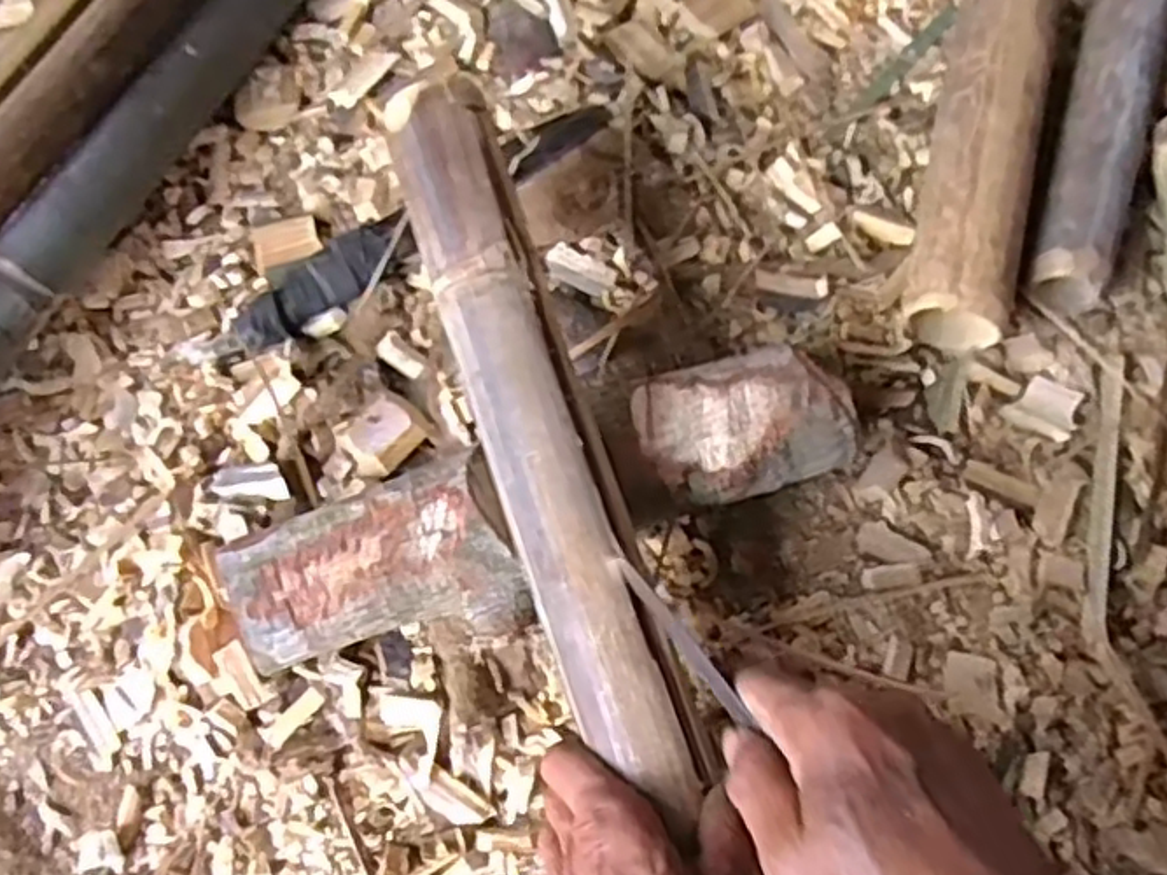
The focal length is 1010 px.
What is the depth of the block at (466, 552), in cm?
52.5
